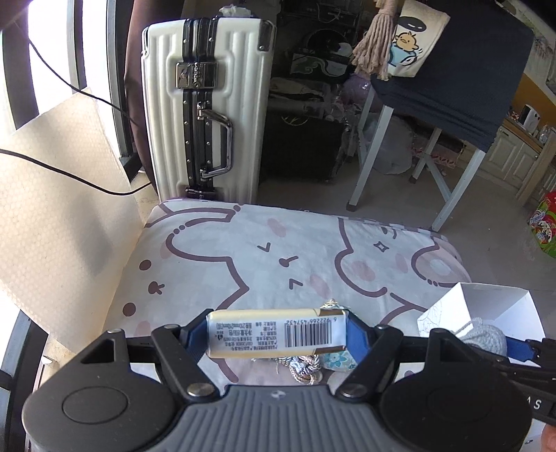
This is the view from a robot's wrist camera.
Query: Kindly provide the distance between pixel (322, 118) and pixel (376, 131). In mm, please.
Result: 236mm
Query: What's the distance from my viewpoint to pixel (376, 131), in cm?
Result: 63.6cm
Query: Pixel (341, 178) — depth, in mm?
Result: 960mm
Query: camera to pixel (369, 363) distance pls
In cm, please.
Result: 7.1cm
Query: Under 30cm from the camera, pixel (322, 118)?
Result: No
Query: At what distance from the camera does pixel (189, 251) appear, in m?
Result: 0.440m
